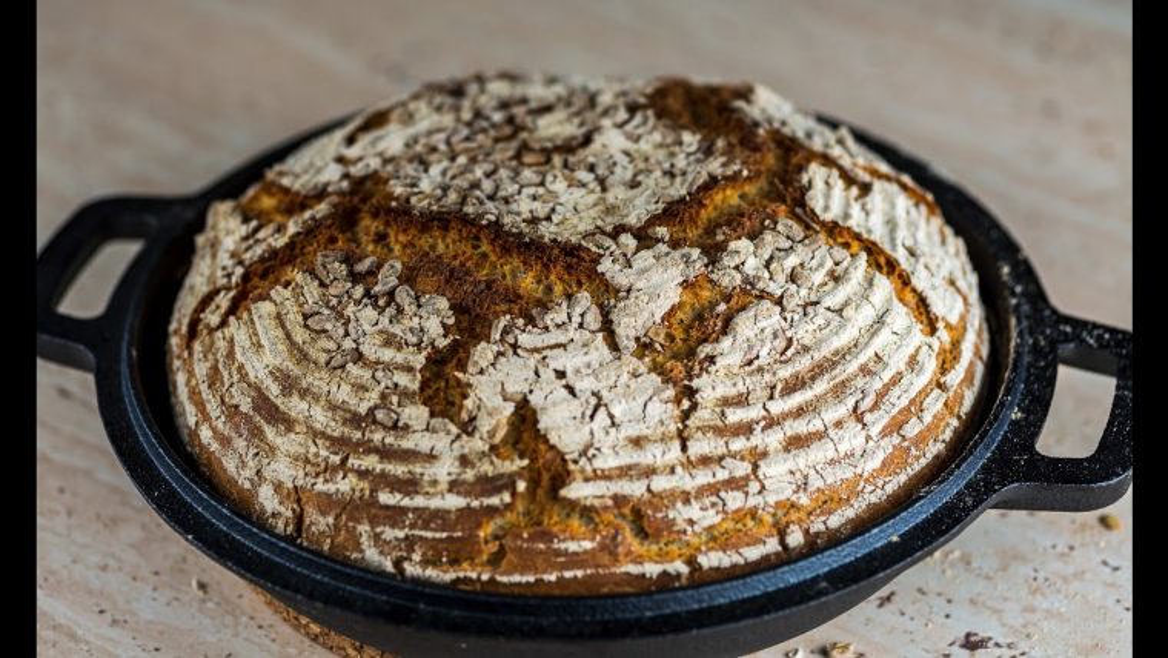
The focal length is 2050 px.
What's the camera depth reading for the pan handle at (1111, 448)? That's 57.1 centimeters.
